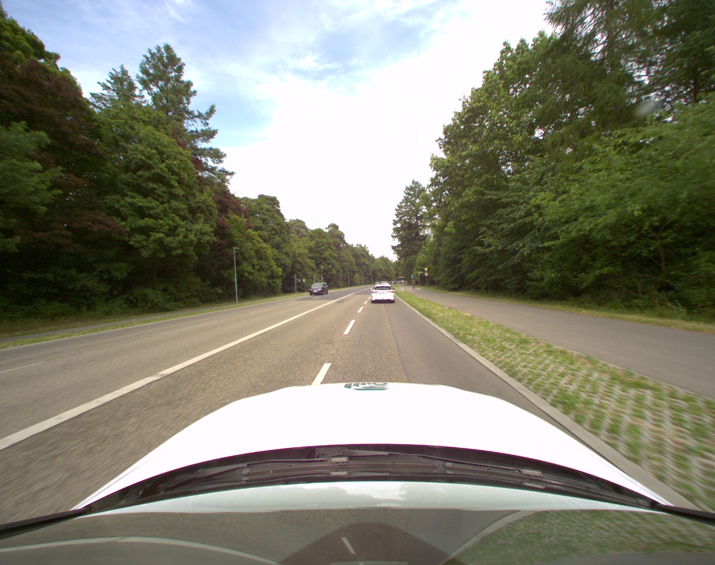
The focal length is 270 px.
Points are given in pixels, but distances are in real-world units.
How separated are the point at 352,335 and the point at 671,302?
1052 cm

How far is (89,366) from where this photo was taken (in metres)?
5.17

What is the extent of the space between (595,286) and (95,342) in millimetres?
20101

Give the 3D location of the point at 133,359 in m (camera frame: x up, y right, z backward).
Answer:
(-1.61, -4.76, -5.57)

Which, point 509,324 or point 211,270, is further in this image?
point 211,270

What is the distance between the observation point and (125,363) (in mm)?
5365

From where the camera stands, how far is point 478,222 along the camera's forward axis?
2240cm

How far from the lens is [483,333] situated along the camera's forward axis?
7.44 meters

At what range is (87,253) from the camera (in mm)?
14747

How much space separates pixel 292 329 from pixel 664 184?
39.6ft

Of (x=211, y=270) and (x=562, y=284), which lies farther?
(x=211, y=270)

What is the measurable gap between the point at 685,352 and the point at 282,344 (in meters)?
8.16

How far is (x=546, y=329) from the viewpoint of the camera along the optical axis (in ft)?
24.8

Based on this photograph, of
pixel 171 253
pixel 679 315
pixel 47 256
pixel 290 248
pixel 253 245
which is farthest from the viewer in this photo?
pixel 290 248

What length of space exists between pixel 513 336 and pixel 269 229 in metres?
40.7

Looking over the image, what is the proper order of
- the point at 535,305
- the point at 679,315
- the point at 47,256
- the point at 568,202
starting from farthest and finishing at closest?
the point at 47,256
the point at 535,305
the point at 568,202
the point at 679,315

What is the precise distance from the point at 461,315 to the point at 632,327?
16.4 feet

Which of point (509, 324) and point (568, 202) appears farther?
point (568, 202)

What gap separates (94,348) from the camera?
6.81 m

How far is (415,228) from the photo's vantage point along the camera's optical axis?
70017mm

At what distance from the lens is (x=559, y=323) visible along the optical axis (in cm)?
836

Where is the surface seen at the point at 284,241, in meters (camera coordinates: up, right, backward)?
(6.59, -13.27, -45.76)

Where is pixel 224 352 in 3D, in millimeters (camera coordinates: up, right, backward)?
(-1600, -3115, -6045)
